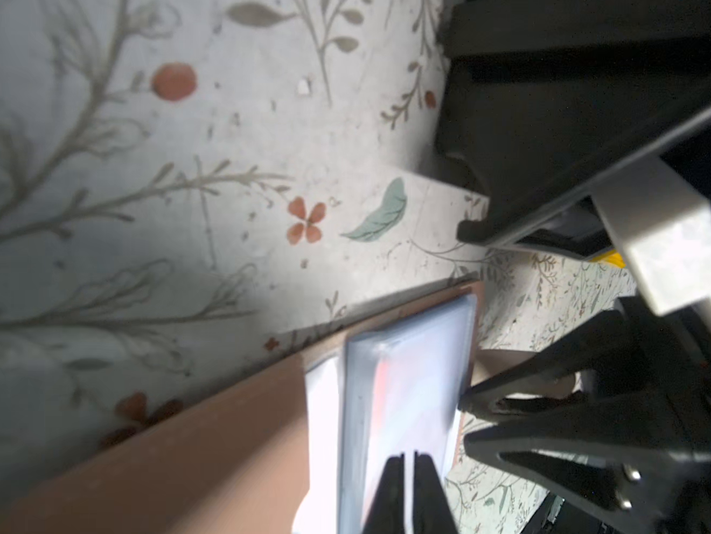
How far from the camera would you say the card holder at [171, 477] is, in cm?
~8.6 centimeters.
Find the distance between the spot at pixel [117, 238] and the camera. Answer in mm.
~72 millimeters.
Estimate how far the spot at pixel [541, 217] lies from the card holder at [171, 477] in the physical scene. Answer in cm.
~10.4 centimeters.
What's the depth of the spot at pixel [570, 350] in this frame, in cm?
~14.1 centimeters.
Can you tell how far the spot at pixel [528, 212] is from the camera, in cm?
~8.9 centimeters.
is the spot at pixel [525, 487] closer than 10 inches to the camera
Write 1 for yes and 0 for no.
0
